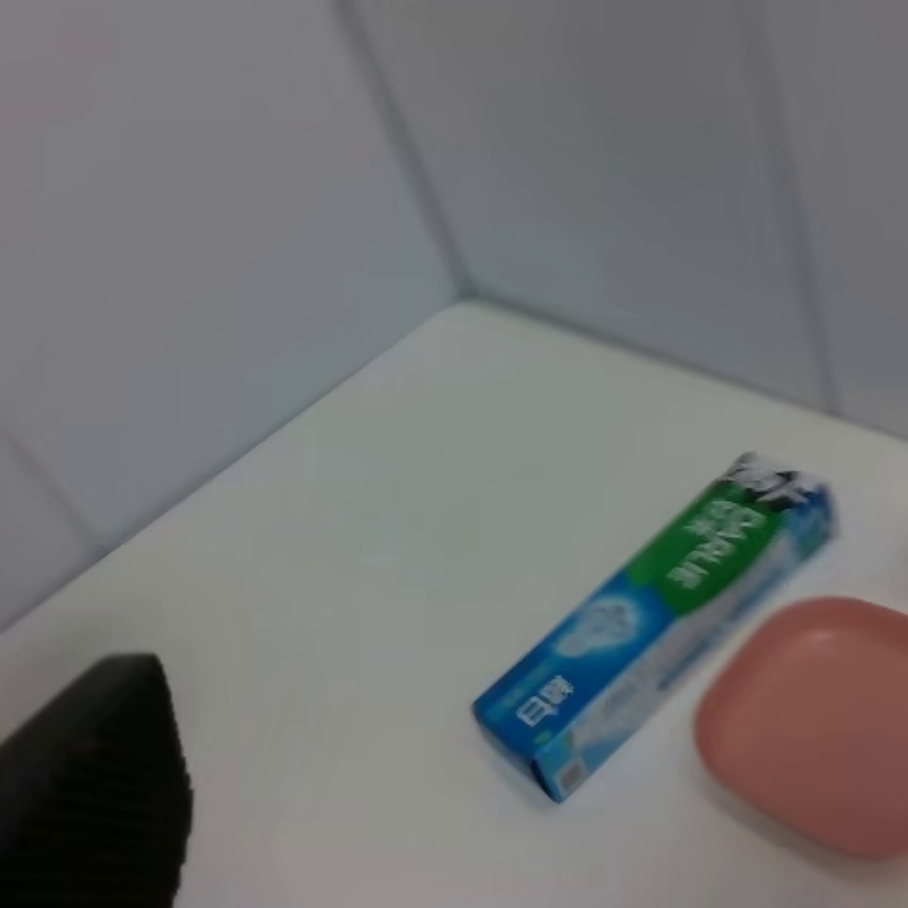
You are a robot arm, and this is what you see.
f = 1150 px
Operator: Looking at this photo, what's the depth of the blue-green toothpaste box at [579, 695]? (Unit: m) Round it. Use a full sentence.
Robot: The range from the camera to the blue-green toothpaste box at [579, 695] is 0.59 meters.
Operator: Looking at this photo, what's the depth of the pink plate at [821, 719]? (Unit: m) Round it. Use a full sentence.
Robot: The range from the camera to the pink plate at [821, 719] is 0.58 meters.
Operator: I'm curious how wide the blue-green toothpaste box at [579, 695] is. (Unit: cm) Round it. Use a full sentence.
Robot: The span of the blue-green toothpaste box at [579, 695] from edge to edge is 7 centimeters.
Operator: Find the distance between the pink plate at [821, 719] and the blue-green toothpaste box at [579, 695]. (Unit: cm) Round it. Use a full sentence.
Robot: In the real scene, the pink plate at [821, 719] and the blue-green toothpaste box at [579, 695] are separated by 12 centimeters, point to point.
